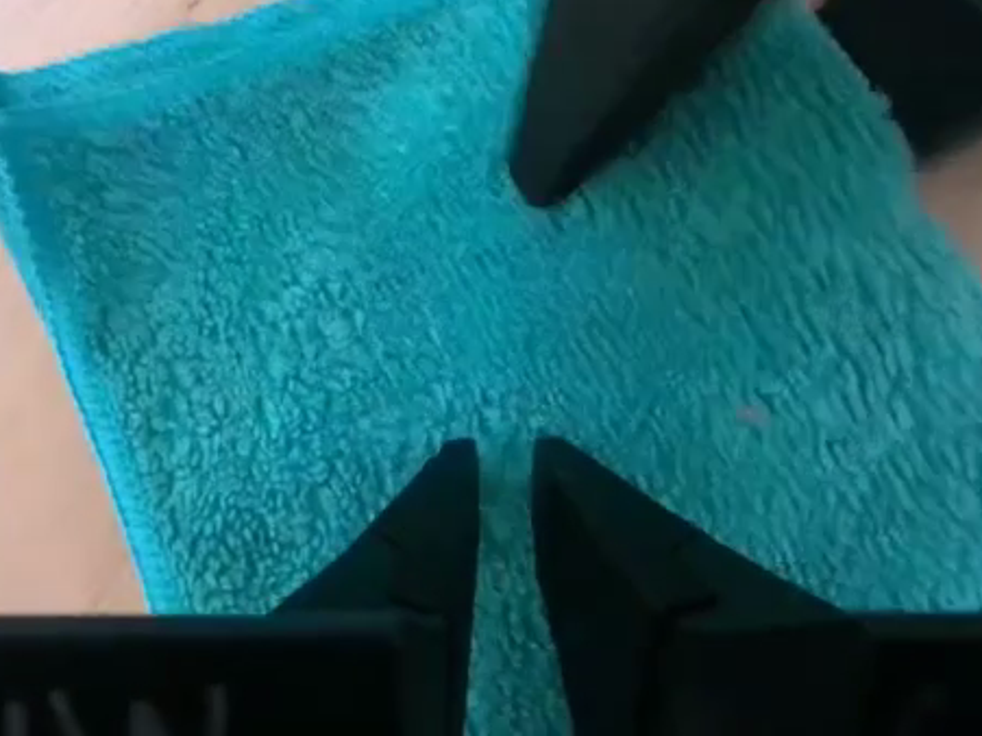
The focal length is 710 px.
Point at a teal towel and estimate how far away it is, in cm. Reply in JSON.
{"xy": [318, 303], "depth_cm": 13.2}
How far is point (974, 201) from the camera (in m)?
0.13
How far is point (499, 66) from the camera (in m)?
0.14
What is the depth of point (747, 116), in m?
0.13
